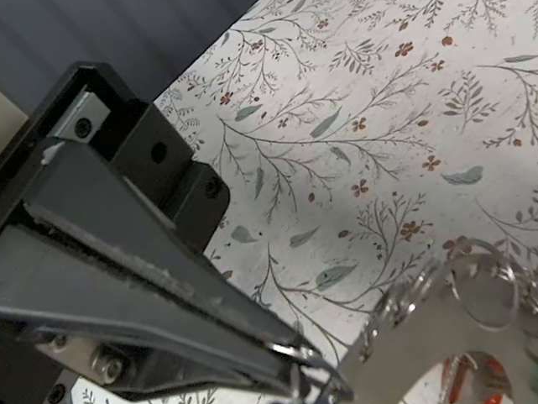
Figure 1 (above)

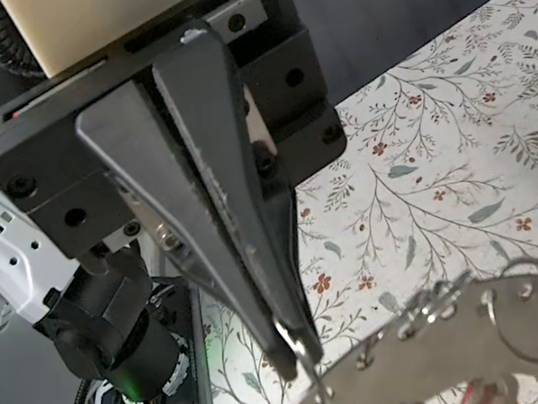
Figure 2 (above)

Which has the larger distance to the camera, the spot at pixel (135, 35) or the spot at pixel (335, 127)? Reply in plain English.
The spot at pixel (335, 127) is the farther one.
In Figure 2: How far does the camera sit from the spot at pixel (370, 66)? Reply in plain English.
Looks like 78.1 centimeters.
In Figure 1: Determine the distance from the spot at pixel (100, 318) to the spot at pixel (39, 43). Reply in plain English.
About 63.5 centimeters, straight-line.
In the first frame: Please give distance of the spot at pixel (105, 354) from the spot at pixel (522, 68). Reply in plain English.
Roughly 33.3 centimeters in a straight line.
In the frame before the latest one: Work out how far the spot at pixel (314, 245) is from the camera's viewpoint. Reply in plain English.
That's 40.8 centimeters.
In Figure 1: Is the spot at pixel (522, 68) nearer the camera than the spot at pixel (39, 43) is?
Yes
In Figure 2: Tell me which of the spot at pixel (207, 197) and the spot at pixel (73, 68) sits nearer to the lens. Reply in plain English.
That's the spot at pixel (207, 197).
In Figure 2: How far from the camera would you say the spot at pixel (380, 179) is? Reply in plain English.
58.5 centimeters or so.
